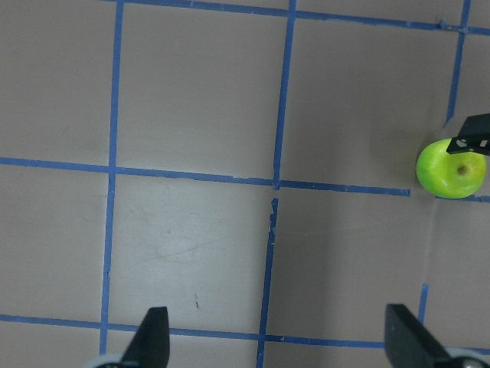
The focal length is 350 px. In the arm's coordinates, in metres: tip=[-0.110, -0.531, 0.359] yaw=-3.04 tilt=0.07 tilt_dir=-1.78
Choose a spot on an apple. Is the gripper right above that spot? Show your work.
Apple: pixel (455, 175)
Spot straight below the gripper: (252, 211)
Offset right in the picture ≈ 0.260 m
Offset up in the picture ≈ 0.051 m
Picture right, in the arm's axes = (cos(yaw), sin(yaw)) = (cos(-3.04), sin(-3.04)) = (-0.995, -0.101)
Picture up, in the arm's axes = (-sin(yaw), cos(yaw)) = (0.101, -0.995)
Move = offset right * picture right + offset up * picture up = 0.260 * (-0.995, -0.101) + 0.051 * (0.101, -0.995) = (-0.254, -0.077) m
Goal = tip + move = (-0.110, -0.531) + (-0.254, -0.077) = (-0.364, -0.608) m
Distance to move = sqrt((-0.254)^2 + (-0.077)^2) = 0.265 m
Lined up (within 0.02 m)? 0.265 >= 0.02, so no
